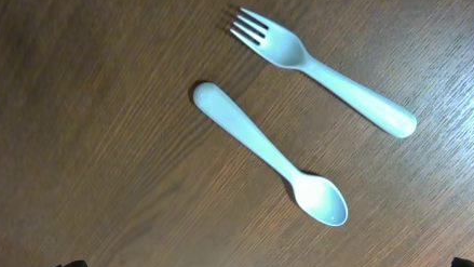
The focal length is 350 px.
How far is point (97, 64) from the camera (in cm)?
26.0
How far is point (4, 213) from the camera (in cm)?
30.1
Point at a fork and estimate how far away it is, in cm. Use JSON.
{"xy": [275, 43], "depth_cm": 25.2}
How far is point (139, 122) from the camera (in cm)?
27.5
